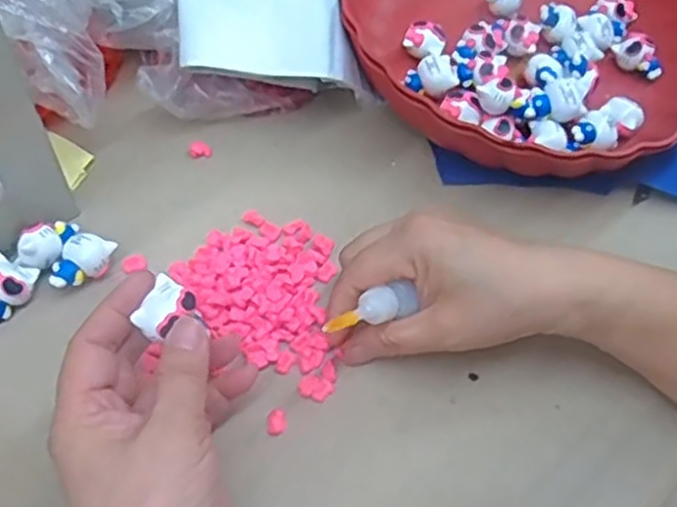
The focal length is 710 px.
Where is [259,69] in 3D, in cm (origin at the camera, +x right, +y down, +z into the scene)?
(-4.5, -10.5, 41.2)

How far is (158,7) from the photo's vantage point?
0.42m

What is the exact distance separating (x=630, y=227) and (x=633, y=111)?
0.241 ft

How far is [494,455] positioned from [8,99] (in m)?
0.28

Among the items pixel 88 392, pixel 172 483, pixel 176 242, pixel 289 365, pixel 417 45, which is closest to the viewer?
pixel 172 483

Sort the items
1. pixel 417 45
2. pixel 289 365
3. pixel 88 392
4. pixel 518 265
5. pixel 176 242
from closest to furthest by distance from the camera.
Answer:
1. pixel 88 392
2. pixel 518 265
3. pixel 289 365
4. pixel 176 242
5. pixel 417 45

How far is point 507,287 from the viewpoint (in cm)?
32.2

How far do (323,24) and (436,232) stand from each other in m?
0.16

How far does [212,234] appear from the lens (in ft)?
1.32

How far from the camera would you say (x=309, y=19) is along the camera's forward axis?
414 millimetres

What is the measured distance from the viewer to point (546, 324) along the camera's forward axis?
330 millimetres

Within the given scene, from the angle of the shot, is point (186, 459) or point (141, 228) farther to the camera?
point (141, 228)

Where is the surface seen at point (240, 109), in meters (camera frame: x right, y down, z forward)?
(-0.062, -0.091, 0.453)

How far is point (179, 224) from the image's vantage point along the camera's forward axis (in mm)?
415

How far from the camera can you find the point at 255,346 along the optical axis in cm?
36.5

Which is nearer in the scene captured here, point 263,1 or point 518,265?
point 518,265

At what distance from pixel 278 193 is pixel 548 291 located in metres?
0.18

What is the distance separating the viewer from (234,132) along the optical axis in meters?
0.45

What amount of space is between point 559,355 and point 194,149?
24.2cm

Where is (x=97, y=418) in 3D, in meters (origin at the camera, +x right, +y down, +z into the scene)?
(-0.091, 0.063, 0.274)

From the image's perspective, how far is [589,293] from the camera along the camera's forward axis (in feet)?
1.06

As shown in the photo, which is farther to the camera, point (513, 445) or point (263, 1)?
point (263, 1)

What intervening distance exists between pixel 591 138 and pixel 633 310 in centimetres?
14.3
